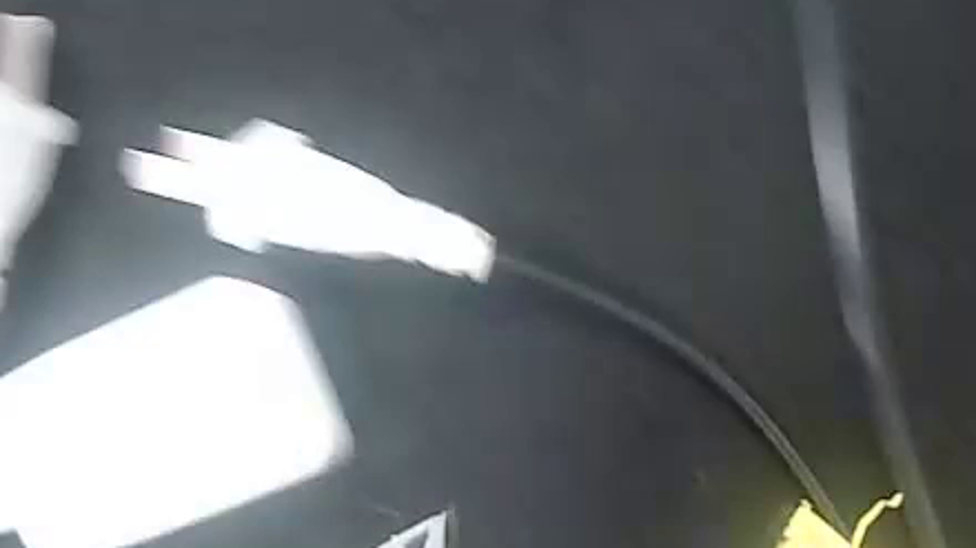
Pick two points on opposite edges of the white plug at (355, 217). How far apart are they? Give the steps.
True span ≈ 6.0 cm
Edges: (160, 153), (491, 263)
Apparent span = √((491 - 160)² + (263 - 153)²) = 349 px
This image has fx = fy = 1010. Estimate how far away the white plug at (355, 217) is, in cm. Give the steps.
Distance from the camera = focal length × true span / apparent span = 1010 × 6.0 / 349 = 17.4 cm
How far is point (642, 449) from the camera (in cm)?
17.9
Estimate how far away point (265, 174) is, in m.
0.176
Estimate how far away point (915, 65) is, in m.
0.187
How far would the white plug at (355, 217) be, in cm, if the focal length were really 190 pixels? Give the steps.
Distance from the camera = focal length × true span / apparent span = 190 × 6.0 / 349 = 3.3 cm
